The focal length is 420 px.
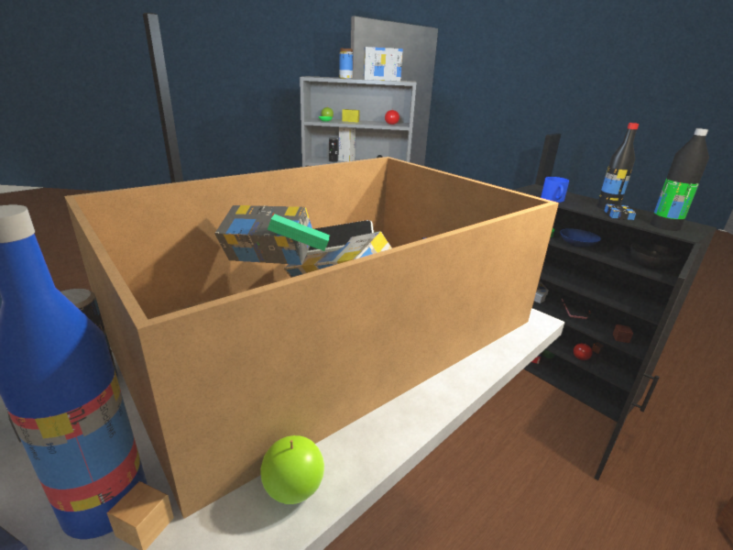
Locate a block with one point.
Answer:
(299, 232)

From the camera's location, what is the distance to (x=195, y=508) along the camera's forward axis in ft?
1.348

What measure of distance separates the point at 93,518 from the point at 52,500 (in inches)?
1.48

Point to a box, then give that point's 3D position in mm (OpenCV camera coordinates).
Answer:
(255, 237), at (-168, -56, 633)

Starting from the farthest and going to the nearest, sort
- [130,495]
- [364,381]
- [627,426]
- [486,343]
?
[627,426] > [486,343] > [364,381] > [130,495]

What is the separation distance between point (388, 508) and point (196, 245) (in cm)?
100.8

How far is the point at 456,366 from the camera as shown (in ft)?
2.073

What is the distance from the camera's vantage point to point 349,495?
43.6 cm

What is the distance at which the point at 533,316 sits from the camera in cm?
76.9

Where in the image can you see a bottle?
(61, 389)

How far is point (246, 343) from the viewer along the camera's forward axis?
14.77 inches

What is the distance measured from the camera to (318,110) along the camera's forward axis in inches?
96.93

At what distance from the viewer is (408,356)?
0.547 metres

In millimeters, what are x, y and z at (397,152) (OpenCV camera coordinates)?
(186, -739, 2536)

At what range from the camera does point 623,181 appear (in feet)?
4.916

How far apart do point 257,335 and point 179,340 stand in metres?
0.068

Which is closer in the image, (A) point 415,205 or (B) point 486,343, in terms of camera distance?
(B) point 486,343

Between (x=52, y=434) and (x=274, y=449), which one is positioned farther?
(x=274, y=449)

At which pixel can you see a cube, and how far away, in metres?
(140, 516), 0.371 metres

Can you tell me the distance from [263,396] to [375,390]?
165 millimetres

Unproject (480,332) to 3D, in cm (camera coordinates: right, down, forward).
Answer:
(17.7, 8.9, 65.0)
